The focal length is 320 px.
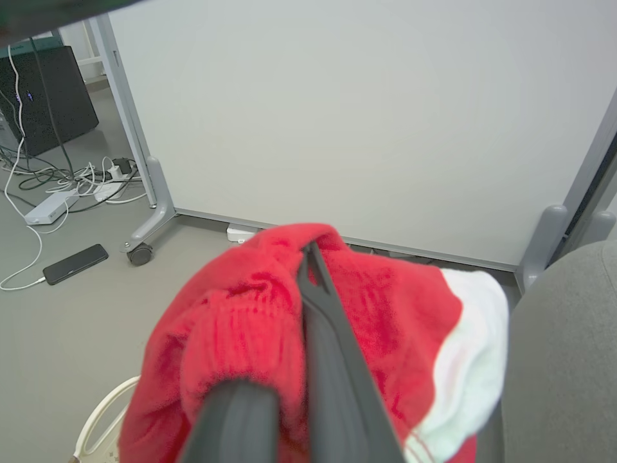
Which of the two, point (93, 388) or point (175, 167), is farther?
point (175, 167)

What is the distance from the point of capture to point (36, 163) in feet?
4.71

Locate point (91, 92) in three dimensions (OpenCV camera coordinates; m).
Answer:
(-1.786, -1.146, 2.451)

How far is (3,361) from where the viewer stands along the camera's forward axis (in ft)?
2.01

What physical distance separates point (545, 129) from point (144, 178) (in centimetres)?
105.1

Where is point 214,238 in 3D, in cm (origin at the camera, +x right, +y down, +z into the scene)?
(-28.2, 2.1, 92.9)

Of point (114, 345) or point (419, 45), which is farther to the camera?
point (114, 345)

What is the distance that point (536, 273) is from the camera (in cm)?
67.8

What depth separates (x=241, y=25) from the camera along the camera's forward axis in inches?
22.74

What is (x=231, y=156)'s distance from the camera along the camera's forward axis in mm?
760

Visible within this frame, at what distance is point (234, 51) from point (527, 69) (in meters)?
0.52

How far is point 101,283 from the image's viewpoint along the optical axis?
787 mm

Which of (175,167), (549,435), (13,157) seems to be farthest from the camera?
(13,157)

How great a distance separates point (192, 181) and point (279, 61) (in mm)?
410

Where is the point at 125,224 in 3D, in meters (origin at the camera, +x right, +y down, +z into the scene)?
(-0.606, -0.025, 1.008)

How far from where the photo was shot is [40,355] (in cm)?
62.5

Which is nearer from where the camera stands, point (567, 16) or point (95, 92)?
point (567, 16)

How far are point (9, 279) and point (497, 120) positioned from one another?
48.23 inches

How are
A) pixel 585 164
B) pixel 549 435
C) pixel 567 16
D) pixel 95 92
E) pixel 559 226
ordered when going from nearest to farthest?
pixel 549 435 < pixel 567 16 < pixel 585 164 < pixel 559 226 < pixel 95 92

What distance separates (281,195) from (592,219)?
0.64m

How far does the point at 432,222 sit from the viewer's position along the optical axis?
0.70 metres

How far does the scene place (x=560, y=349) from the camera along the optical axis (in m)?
0.33

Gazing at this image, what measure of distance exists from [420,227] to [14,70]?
5.737ft
